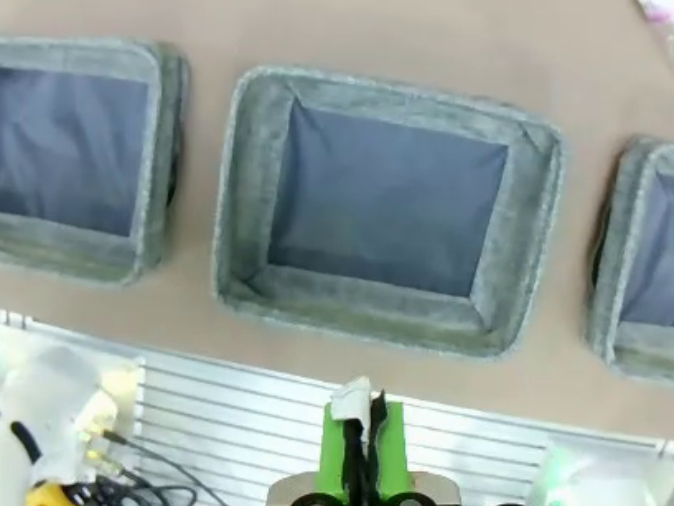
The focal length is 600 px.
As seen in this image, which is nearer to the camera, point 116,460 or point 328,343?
point 328,343

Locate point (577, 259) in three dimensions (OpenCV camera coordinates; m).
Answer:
(0.243, 0.005, 0.571)

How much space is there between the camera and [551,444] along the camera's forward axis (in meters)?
0.775

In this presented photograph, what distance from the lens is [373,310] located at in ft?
1.920

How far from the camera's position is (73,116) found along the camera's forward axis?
56.6cm

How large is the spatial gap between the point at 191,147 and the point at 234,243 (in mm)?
107

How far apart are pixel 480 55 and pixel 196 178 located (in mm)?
299

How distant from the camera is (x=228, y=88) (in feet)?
1.823

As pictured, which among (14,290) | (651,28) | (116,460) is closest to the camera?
(651,28)

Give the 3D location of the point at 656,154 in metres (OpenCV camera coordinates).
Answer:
(0.283, -0.090, 0.473)

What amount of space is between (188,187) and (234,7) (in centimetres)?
18.3

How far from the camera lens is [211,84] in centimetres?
55.5

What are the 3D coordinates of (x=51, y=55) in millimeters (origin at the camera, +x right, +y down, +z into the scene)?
(-292, -208, 546)

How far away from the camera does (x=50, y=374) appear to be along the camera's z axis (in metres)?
0.746

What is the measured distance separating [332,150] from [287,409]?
392mm

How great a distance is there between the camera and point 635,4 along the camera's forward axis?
504 mm

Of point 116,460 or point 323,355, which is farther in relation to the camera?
point 116,460

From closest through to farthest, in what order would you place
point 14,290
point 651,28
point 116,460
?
point 651,28 < point 14,290 < point 116,460

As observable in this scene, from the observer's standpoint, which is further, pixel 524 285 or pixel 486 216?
pixel 486 216

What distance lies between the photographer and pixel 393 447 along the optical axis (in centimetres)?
12.9

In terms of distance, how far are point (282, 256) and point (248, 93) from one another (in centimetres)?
17.2

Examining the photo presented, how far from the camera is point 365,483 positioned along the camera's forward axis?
124 millimetres

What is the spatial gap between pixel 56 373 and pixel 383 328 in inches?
19.18
